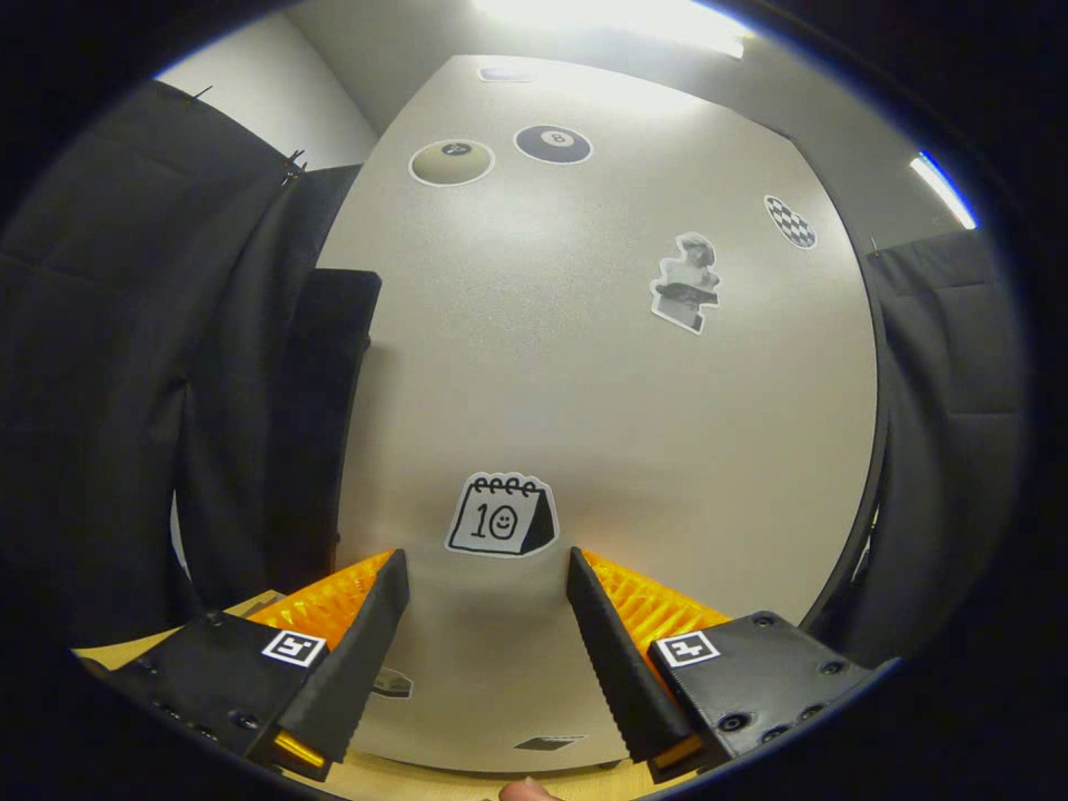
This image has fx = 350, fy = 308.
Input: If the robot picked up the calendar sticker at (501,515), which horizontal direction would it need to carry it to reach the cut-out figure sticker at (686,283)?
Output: right
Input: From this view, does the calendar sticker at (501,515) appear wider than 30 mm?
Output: yes
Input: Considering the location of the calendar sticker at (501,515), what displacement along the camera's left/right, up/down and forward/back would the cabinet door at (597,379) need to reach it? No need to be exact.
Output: left by 43 mm; down by 66 mm; back by 4 mm
